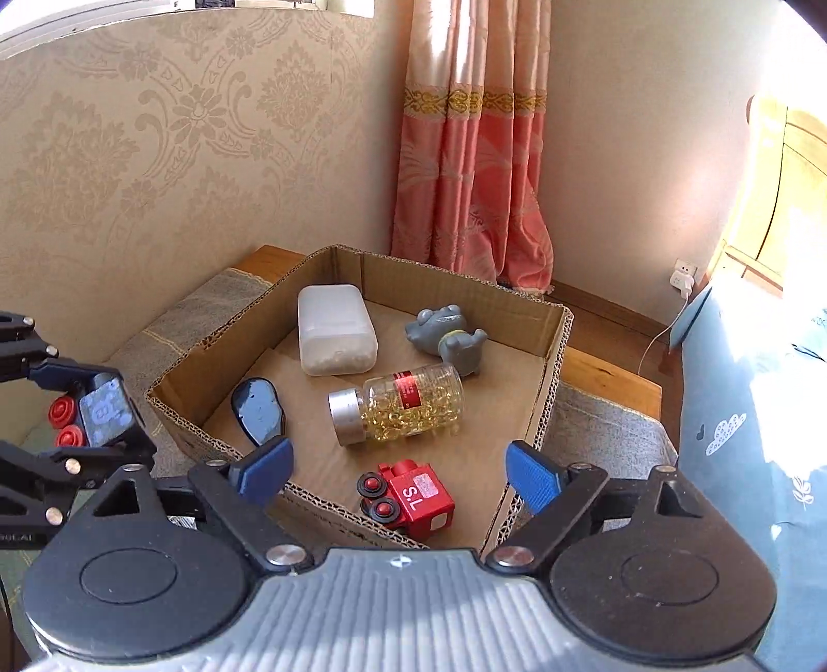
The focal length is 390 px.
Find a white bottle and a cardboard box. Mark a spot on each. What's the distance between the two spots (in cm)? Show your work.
White bottle: at (337, 337), depth ≈ 30.6 cm
Cardboard box: at (509, 400), depth ≈ 32.2 cm
Difference across the image ≈ 15.4 cm
Depth difference = 32.2 - 30.6 = 1.6 cm
Straight-line distance = √(difference across the image² + depth difference²) = √(15.4² + 1.6²) = 15.5 cm
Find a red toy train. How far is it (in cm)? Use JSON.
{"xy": [406, 498], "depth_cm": 22.2}
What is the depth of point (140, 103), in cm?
26.8
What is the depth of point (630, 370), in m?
1.138
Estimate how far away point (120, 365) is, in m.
0.336
